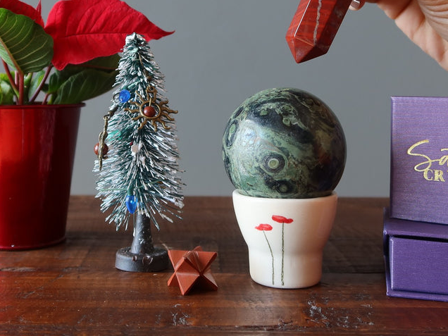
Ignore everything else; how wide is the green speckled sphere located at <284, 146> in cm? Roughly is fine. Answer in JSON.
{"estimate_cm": 7}

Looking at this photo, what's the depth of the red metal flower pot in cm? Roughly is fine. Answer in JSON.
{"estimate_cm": 60}

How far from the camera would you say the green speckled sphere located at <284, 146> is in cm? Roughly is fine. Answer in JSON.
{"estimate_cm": 51}

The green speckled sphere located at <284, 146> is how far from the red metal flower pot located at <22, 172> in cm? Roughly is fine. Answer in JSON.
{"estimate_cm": 18}

